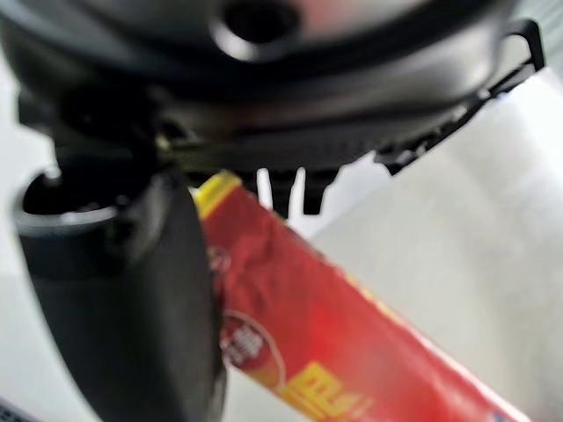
Question: Checking: how far is point (435, 350) from my camera right now?
Answer: About 12.1 centimetres.

Question: Determine whether point (252, 246) is positioned farther from the camera than point (95, 227). Return a boolean.
Answer: True

Question: What distance separates point (185, 377) from the camera?
Answer: About 8.1 centimetres.

Question: How distant is point (33, 184) from point (95, 227)?
Answer: About 2.0 centimetres.

Question: Where along the depth axis is point (63, 311), counting from the camera?
Answer: About 6.3 centimetres.

Question: Work out how far point (47, 23) is from the camera's viewpoint.
Answer: About 4.2 centimetres.

